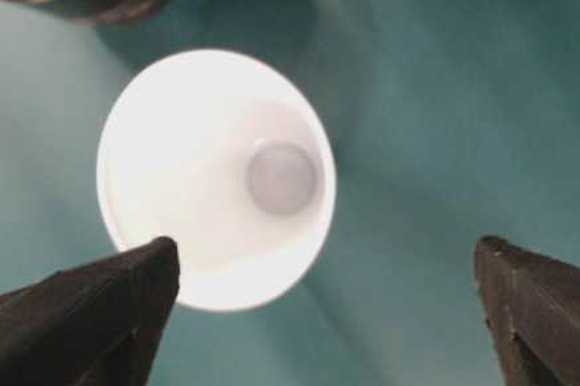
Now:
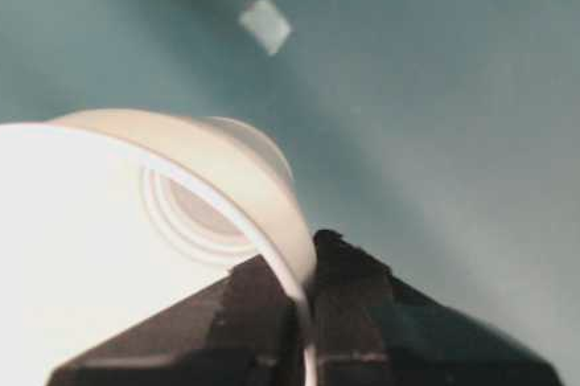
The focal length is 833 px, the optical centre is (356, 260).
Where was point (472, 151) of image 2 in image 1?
[409, 262]
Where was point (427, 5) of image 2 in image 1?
[378, 119]
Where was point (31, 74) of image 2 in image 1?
[16, 155]
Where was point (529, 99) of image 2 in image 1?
[466, 214]
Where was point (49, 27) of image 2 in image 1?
[43, 113]
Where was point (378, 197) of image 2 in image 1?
[315, 303]
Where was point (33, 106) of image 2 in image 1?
[10, 183]
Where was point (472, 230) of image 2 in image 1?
[404, 347]
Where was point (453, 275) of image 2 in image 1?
out of view
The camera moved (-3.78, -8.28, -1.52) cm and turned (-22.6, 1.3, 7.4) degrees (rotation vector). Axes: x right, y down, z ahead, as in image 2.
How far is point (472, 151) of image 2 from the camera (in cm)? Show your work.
Same point in image 1: (409, 262)
Lens distortion: small
Without the rotation = (409, 262) rotated by (22.6, -1.3, -7.4) degrees = (371, -90)
Disparity in y = -90 - 151 = -241 px
Pixels from centre = -90 - 260 = -350 px
Depth = (focal length * move down - pixels from centre * move ahead) / disparity = (833 * (-8.28) - (-350) * (-1.52)) / (-241) = (-6897.24 - 532) / (-241) = -7429.24 / (-241) = 30.8 cm
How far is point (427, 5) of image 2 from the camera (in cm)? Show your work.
Same point in image 1: (378, 119)
Lens distortion: small
Without the rotation = (378, 119) rotated by (22.6, -1.3, -7.4) degrees = (316, -264)
Disparity in y = -264 - 5 = -269 px
Pixels from centre = -264 - 260 = -524 px
Depth = (focal length * move down - pixels from centre * move ahead) / disparity = (833 * (-8.28) - (-524) * (-1.52)) / (-269) = (-6897.24 - 796.48) / (-269) = -7693.72 / (-269) = 28.6 cm
